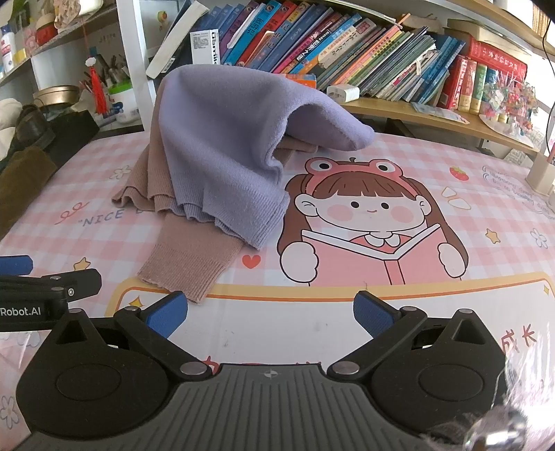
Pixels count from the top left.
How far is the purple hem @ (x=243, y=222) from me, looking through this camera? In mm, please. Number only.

233

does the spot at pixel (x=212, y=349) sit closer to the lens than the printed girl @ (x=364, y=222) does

yes

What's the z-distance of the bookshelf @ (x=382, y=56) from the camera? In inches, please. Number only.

15.2

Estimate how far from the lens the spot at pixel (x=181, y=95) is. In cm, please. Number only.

25.2

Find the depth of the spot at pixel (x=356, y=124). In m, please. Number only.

0.270

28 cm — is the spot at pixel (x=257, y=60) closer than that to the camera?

no

